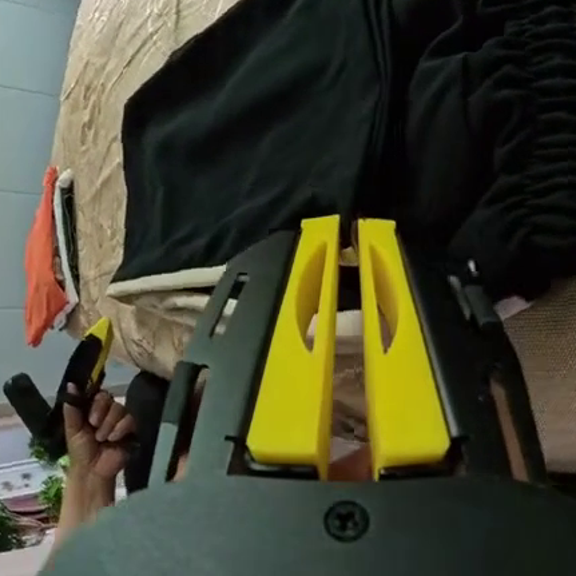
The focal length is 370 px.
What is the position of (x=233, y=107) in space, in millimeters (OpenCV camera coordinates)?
(-71, -209, 409)

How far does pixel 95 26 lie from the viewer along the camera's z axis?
3.959 ft

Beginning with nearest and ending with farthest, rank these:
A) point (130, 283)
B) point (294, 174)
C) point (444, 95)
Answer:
point (444, 95) → point (294, 174) → point (130, 283)

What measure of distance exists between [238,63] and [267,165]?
158 mm

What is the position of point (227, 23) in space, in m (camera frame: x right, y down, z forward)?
(-0.091, -0.331, 0.404)

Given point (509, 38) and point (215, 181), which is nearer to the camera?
point (509, 38)

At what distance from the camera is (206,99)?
0.466 metres

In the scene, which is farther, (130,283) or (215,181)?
(130,283)

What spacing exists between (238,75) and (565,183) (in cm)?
39.2

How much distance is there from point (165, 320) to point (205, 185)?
9.75 inches

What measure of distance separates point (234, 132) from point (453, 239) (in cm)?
31.4

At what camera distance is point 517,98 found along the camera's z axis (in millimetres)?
147

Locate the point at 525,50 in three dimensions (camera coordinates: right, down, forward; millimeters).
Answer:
(121, -124, 142)

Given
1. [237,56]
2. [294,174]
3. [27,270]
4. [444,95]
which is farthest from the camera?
[27,270]

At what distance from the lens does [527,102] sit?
0.476 feet

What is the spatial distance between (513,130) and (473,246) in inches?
2.57

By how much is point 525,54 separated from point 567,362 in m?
0.185

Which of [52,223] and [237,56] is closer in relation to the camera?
[237,56]

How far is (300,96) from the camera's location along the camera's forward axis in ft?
1.087

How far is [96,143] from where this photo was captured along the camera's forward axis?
39.67 inches

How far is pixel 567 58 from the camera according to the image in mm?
127

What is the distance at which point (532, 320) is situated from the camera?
0.203m

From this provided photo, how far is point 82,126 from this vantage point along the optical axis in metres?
1.189
